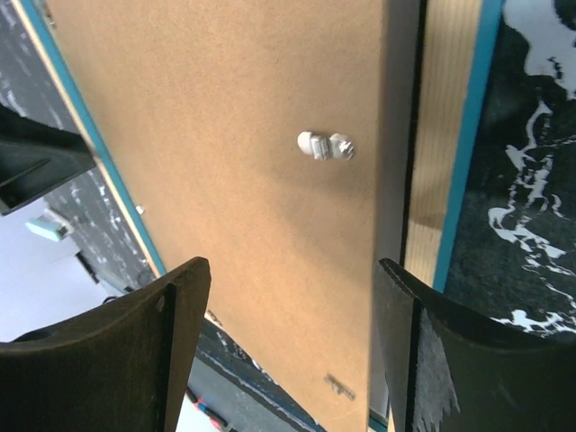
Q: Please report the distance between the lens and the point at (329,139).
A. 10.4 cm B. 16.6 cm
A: B
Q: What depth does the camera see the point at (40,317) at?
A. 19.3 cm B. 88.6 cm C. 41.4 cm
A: B
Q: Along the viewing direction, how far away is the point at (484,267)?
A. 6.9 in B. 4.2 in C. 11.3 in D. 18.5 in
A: A
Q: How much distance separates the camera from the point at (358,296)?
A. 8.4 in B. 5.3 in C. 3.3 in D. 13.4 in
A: A
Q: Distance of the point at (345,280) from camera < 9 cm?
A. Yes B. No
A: B
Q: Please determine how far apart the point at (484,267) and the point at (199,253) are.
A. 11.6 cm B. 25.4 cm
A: B
